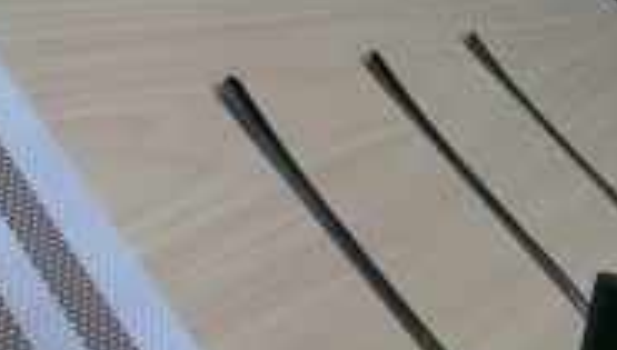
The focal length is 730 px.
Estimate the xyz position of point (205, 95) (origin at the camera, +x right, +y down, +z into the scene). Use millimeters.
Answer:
(-35, -26, 240)

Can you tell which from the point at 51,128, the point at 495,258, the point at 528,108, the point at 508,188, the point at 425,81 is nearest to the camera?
the point at 51,128

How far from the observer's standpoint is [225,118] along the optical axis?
0.781 feet

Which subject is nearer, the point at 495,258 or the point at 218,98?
the point at 218,98

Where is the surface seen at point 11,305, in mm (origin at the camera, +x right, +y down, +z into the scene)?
(-66, 28, 151)

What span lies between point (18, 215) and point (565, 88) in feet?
1.054

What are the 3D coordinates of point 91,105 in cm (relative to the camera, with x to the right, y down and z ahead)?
(-6.3, -2.1, 20.7)

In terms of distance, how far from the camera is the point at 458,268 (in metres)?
0.255

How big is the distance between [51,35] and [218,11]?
0.077 meters

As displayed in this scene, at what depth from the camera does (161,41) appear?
0.246 m

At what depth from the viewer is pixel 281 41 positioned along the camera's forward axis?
289mm

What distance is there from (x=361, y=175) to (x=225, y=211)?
0.067m

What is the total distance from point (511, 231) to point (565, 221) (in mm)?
39

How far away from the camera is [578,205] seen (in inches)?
13.10

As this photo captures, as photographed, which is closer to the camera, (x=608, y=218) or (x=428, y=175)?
(x=428, y=175)

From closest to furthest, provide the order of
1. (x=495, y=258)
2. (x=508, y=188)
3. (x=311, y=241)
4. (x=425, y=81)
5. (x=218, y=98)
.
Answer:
(x=311, y=241)
(x=218, y=98)
(x=495, y=258)
(x=508, y=188)
(x=425, y=81)

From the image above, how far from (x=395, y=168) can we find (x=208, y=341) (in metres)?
0.121

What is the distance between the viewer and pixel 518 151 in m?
0.336

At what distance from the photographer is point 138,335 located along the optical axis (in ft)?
0.540

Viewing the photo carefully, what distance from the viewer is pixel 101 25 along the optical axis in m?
0.235

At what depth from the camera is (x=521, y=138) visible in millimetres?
345

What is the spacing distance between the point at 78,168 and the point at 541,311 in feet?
0.552

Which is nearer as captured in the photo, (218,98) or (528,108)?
(218,98)
